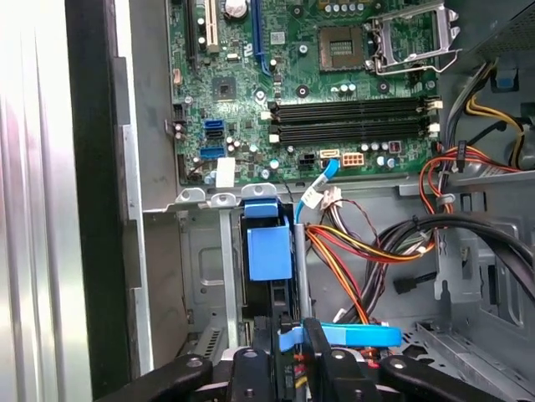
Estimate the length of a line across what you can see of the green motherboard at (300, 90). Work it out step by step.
Physical span ≈ 24.4 cm
Edge pixels: (172, 92), (437, 88)
Span in the image = √((437 - 172)² + (92 - 88)²) = 265 px
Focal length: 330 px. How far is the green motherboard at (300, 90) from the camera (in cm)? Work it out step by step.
Depth = focal length × physical span / span in the image = 330 × 24.4 / 265 = 30.4 cm
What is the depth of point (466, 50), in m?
0.272
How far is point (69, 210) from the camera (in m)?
0.324
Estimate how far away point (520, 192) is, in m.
0.213
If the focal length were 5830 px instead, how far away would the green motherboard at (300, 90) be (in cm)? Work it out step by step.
Depth = focal length × physical span / span in the image = 5830 × 24.4 / 265 = 536.8 cm
